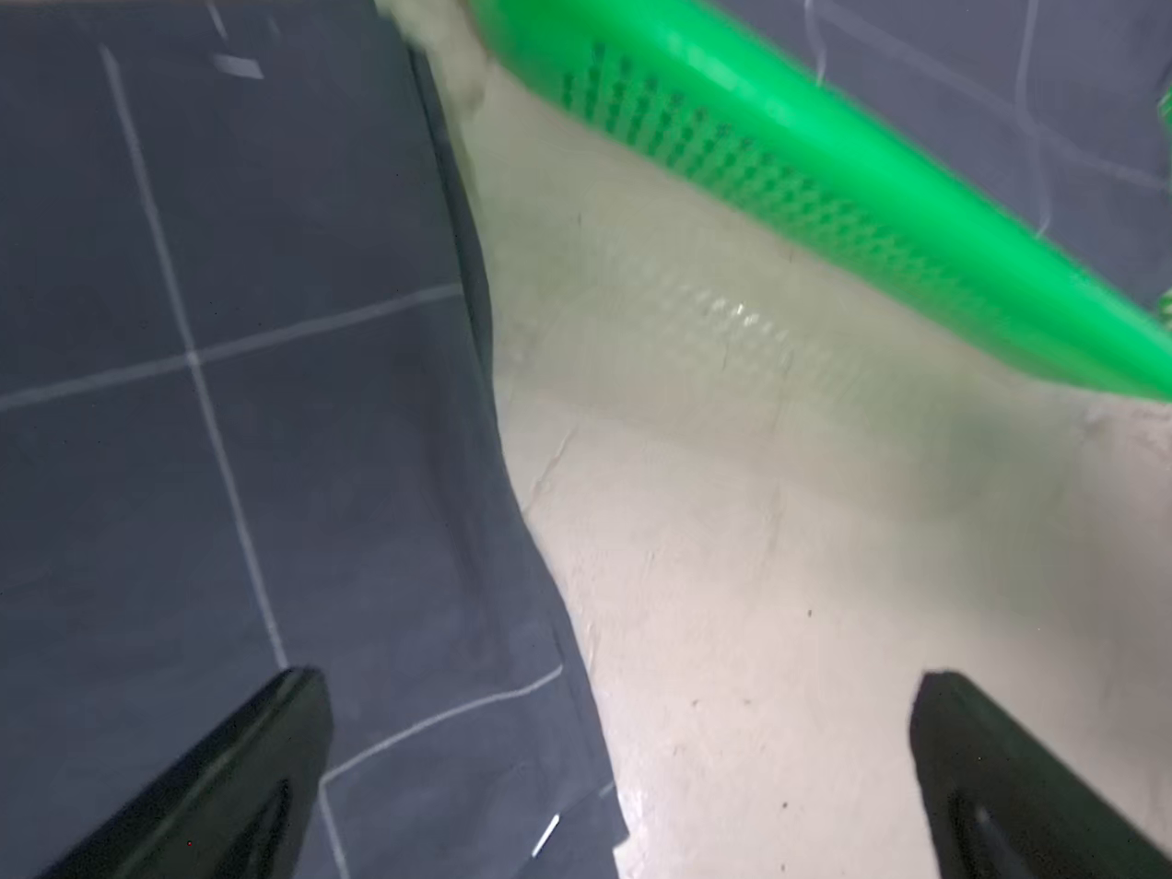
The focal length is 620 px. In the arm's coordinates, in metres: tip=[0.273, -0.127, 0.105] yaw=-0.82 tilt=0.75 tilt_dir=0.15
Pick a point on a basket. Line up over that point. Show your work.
Basket: at (727, 84)
Going straight down, the gripper lands at: (488, 586)
Gap right in the picture ≈ 0.014 m
Gap up in the picture ≈ 0.094 m
Picture right, in the arm's axes = (cos(yaw), sin(yaw)) = (cos(-0.82), sin(-0.82)) = (0.682, -0.731)
Picture up, in the arm's axes = (-sin(yaw), cos(yaw)) = (0.731, 0.682)
Move = gap right · picture right + gap up · picture up = 0.014 · (0.682, -0.731) + 0.094 · (0.731, 0.682) = (0.078, 0.054) m
Goal = tip + move = (0.273, -0.127) + (0.078, 0.054) = (0.351, -0.073) m
Distance to move = √(0.078² + 0.054²) = 0.095 m
Lined up before the move (within 0.02 m)? 0.095 ≥ 0.02, so no
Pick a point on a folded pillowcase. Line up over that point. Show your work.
Folded pillowcase: at (61, 292)
Going straight down, the gripper lands at: (488, 586)
Gap right in the picture ≈ -0.096 m
Gap up in the picture ≈ 0.069 m
Picture right, in the arm's axes = (cos(yaw), sin(yaw)) = (cos(-0.82), sin(-0.82)) = (0.682, -0.731)
Picture up, in the arm's axes = (-sin(yaw), cos(yaw)) = (0.731, 0.682)
Move = gap right · picture right + gap up · picture up = -0.096 · (0.682, -0.731) + 0.069 · (0.731, 0.682) = (-0.015, 0.117) m
Goal = tip + move = (0.273, -0.127) + (-0.015, 0.117) = (0.258, -0.010) m
Distance to move = √((-0.015)² + 0.117²) = 0.118 m
Lined up before the move (within 0.02 m)? 0.118 ≥ 0.02, so no
